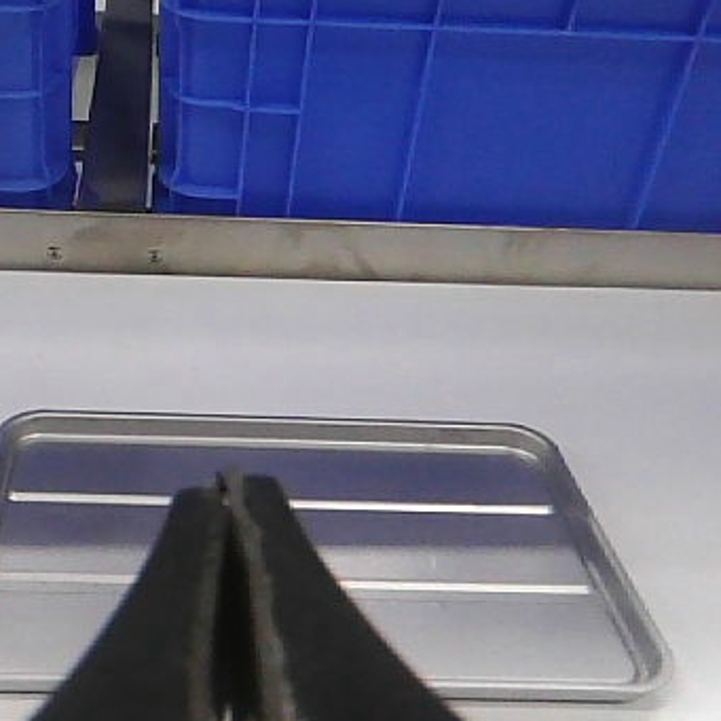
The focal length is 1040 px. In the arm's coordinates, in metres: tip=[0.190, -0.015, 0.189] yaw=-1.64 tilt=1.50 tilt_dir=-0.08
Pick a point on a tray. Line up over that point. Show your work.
Tray: at (457, 529)
Spot straight below the gripper: below the picture
Gap right in the picture ≈ 0.096 m
Gap up in the picture ≈ 0.236 m
Picture right, in the arm's axes = (cos(yaw), sin(yaw)) = (cos(-1.64), sin(-1.64)) = (-0.069, -0.998)
Picture up, in the arm's axes = (-sin(yaw), cos(yaw)) = (0.998, -0.069)
Move = gap right × picture right + gap up × picture up = 0.096 × (-0.069, -0.998) + 0.236 × (0.998, -0.069) = (0.229, -0.112) m
Target = tip + move = (0.190, -0.015) + (0.229, -0.112) = (0.419, -0.127) m
Distance to move = √(0.229² + (-0.112)²) = 0.255 m
Lined up before moving (within 0.02 m)? 0.255 ≥ 0.02, so no
